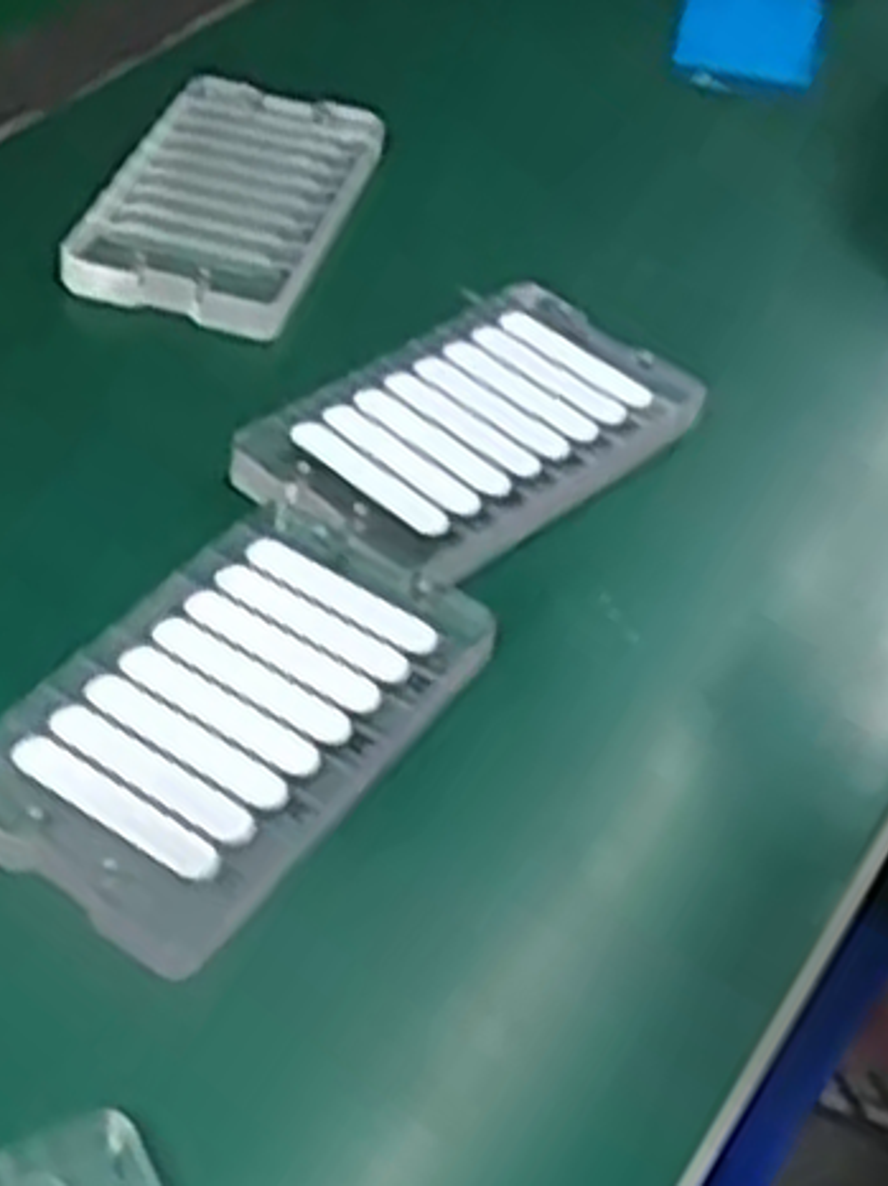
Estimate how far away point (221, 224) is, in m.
0.53
